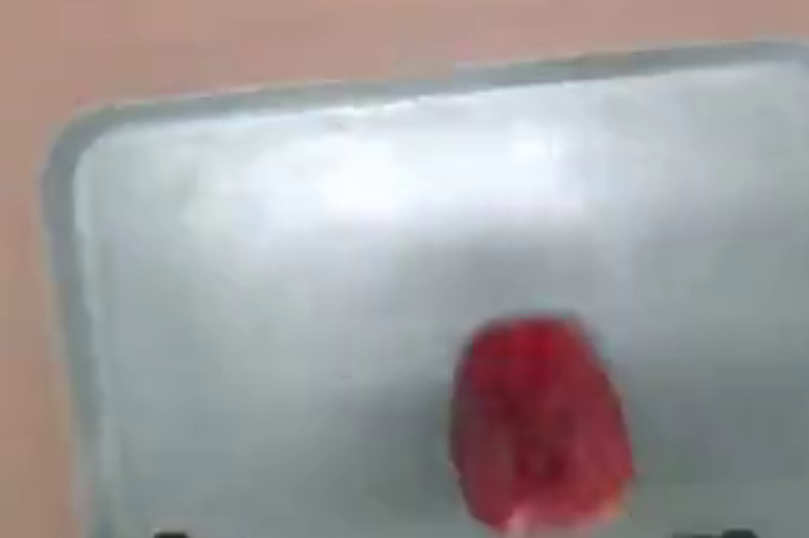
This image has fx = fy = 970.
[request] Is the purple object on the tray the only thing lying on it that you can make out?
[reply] It's red, not purple, and yes.
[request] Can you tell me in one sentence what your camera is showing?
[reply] A blurry red object sits on a shiny gray tray with rounded corners, which rests on a pinkish-tan surface.
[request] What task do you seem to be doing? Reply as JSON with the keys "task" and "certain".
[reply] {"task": "possibly picking up a red object from a tray or placing it there", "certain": false}
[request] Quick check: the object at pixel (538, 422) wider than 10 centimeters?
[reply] Nope.
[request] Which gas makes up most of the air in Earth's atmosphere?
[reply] Nitrogen
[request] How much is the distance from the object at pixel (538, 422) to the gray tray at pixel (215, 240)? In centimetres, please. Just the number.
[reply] 16.4
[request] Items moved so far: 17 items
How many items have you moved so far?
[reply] 17 items
